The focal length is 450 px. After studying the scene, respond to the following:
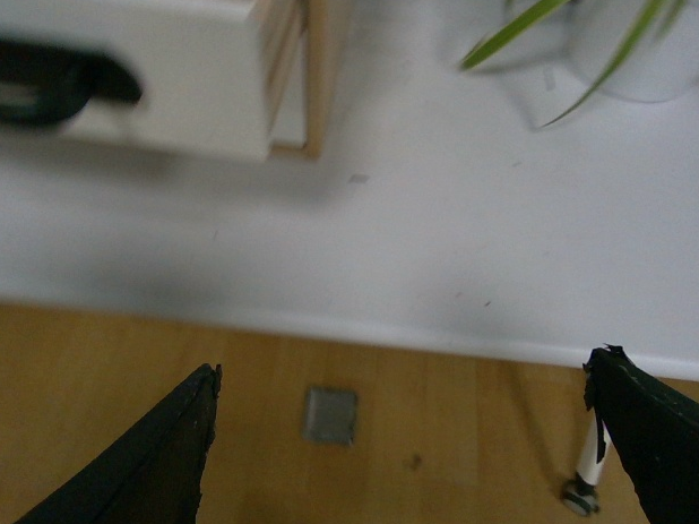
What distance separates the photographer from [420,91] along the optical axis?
18.03 inches

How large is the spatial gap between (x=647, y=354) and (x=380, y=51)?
1.253ft

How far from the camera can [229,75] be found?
0.603 feet

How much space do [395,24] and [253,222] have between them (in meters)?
0.315

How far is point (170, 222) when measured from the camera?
0.348 meters

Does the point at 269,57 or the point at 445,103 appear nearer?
the point at 269,57

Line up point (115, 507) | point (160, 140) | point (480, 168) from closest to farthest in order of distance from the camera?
1. point (115, 507)
2. point (160, 140)
3. point (480, 168)

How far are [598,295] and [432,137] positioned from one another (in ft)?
0.654

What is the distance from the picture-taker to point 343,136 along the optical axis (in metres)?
0.415

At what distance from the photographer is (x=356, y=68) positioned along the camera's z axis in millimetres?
467

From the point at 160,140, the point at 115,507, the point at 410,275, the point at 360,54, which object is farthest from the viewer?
the point at 360,54

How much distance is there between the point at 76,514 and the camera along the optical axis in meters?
0.061

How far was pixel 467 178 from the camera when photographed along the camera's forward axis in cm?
40.2

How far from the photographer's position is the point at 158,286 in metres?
0.319

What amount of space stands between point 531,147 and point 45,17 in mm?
388

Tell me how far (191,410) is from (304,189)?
30.7cm

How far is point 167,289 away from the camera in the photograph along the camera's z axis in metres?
0.319

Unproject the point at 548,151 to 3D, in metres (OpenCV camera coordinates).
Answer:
(0.189, -0.106, 0.429)

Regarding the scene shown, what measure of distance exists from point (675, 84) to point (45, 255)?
0.597 meters

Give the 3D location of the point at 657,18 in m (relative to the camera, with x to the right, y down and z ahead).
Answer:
(0.244, -0.192, 0.356)

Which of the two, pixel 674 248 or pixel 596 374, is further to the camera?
pixel 674 248

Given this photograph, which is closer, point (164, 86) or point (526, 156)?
point (164, 86)

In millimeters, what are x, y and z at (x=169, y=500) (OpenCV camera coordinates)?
(-31, 42, 77)
